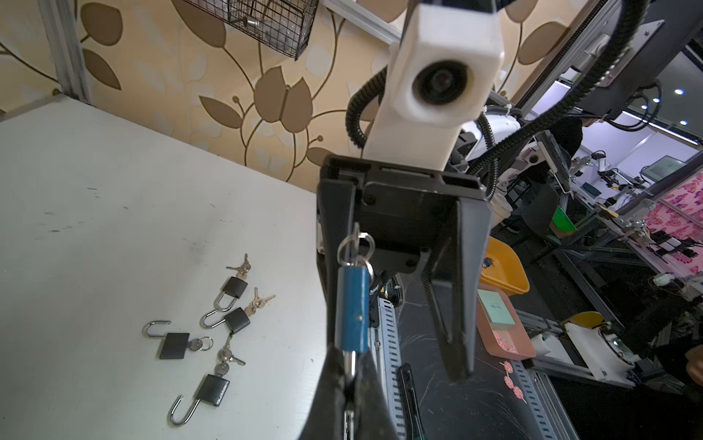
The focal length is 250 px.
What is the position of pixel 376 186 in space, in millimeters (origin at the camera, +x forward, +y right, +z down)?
(136, 14, -17)

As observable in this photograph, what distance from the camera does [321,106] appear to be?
64.7cm

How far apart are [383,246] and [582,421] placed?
81.8 centimetres

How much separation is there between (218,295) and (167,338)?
90 mm

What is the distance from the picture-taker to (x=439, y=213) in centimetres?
14.4

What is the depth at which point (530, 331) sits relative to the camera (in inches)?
28.09

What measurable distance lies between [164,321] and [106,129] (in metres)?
0.470

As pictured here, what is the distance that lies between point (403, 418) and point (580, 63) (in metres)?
0.785

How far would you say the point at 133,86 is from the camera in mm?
617

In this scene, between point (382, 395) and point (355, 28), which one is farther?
point (355, 28)

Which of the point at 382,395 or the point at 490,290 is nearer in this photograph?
the point at 382,395

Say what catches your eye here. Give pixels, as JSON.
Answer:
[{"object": "key ring", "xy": [355, 248]}]

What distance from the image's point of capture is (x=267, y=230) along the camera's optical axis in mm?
560

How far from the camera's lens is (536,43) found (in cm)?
55.5

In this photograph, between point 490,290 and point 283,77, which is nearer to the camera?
point 283,77

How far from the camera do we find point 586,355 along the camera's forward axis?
0.711 meters

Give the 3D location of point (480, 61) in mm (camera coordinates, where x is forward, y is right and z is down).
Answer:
(78, 41, -47)

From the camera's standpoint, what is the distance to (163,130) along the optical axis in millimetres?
686
